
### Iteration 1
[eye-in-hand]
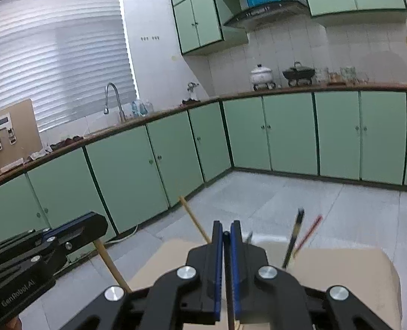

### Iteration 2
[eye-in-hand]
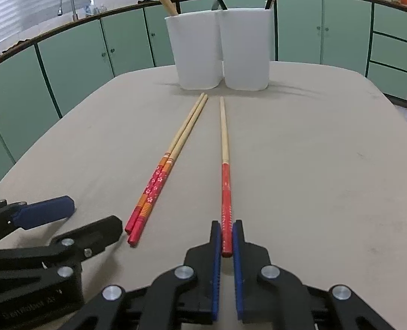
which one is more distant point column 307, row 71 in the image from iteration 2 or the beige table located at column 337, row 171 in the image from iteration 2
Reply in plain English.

Point column 307, row 71 in the image from iteration 2 is the farther one.

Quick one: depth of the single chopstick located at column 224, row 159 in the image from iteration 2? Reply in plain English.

The camera is 19.4 cm from the single chopstick located at column 224, row 159 in the image from iteration 2.

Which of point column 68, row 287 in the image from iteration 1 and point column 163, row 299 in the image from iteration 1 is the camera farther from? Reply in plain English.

The more distant is point column 68, row 287 in the image from iteration 1.

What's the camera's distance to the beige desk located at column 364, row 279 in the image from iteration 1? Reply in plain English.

Depth: 32.5 cm.

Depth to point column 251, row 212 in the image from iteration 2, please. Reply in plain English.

Approximately 15.5 cm.

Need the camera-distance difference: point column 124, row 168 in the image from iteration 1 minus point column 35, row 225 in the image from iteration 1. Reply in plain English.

Point column 124, row 168 in the image from iteration 1 sits 42.1 cm further back.

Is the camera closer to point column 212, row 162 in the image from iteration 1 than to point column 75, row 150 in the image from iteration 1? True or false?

false

